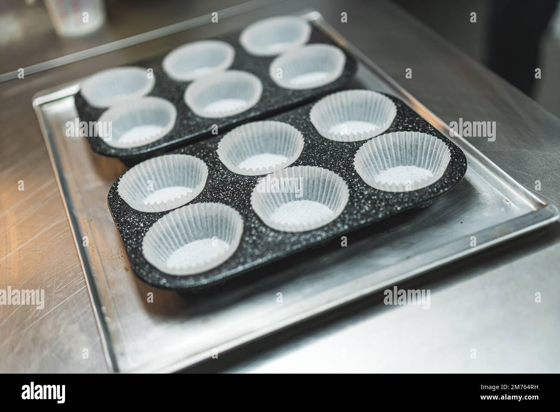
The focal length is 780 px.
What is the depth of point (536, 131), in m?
0.626
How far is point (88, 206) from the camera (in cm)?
61.4
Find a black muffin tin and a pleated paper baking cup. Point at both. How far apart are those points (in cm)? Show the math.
Black muffin tin: at (264, 235), depth ≈ 53.3 cm
Pleated paper baking cup: at (194, 238), depth ≈ 56.8 cm
Gap in the image plane ≈ 5.2 cm
Depth gap = 56.8 − 53.3 = 3.5 cm
Straight-line distance = √(gap in the image plane² + depth gap²) = √(5.2² + 3.5²) = 6.3 cm
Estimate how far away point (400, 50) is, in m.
0.753
